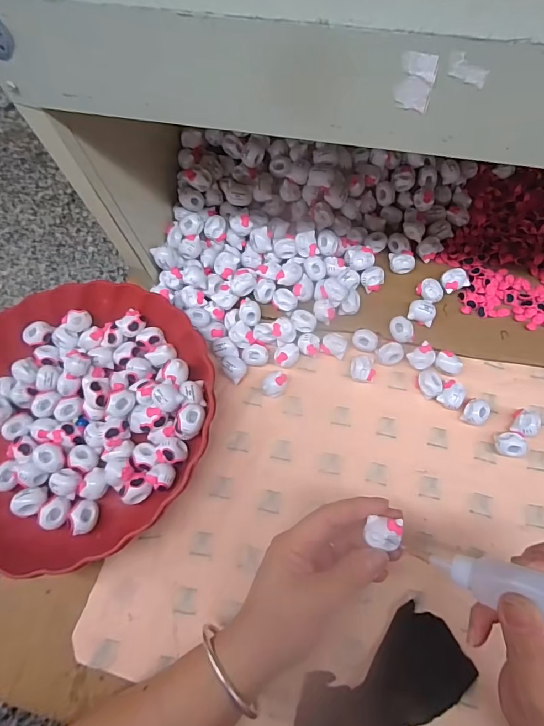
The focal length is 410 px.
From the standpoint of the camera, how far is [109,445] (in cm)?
36.9

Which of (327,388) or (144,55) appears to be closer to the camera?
(144,55)

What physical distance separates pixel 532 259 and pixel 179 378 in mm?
375

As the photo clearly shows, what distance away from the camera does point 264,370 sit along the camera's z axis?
411mm

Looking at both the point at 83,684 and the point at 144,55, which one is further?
the point at 83,684

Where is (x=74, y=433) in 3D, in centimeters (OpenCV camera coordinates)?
(-16.9, 6.0, 38.7)

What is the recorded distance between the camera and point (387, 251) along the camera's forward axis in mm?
424

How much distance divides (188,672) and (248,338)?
0.831ft

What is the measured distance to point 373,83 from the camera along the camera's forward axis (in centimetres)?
19.1

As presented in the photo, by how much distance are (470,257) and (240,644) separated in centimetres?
39.2

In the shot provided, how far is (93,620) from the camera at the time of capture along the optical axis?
0.35 metres

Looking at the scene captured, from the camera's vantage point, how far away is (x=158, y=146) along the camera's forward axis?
0.40 meters

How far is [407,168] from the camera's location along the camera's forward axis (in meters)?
0.43

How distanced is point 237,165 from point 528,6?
11.98 inches

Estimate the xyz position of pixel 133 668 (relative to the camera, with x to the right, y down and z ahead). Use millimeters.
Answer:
(-101, 229, 338)

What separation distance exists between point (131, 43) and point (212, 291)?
0.23m

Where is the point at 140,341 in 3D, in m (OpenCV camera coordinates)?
(-0.122, -0.021, 0.410)

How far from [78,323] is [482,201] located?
0.44 m

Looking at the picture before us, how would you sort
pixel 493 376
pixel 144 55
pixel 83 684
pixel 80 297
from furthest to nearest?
pixel 80 297 → pixel 493 376 → pixel 83 684 → pixel 144 55

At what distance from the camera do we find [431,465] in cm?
36.0

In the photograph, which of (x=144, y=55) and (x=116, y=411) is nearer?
(x=144, y=55)

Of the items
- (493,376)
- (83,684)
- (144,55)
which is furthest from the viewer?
(493,376)

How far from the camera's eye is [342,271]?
40.9 centimetres
